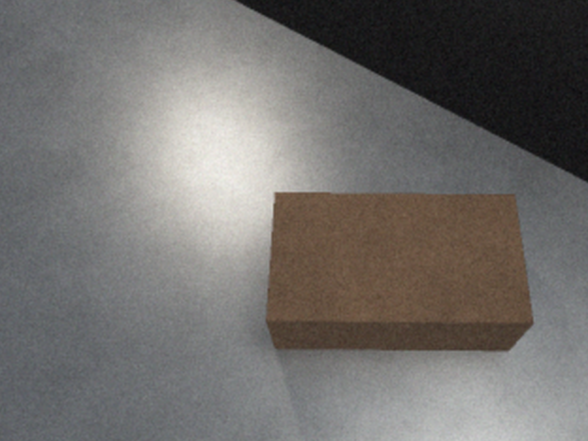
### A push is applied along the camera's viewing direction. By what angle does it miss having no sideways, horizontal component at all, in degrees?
30°

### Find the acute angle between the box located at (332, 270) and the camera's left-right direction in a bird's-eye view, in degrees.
3°

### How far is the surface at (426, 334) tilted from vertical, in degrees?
0°

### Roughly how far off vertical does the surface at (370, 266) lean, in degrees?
90°

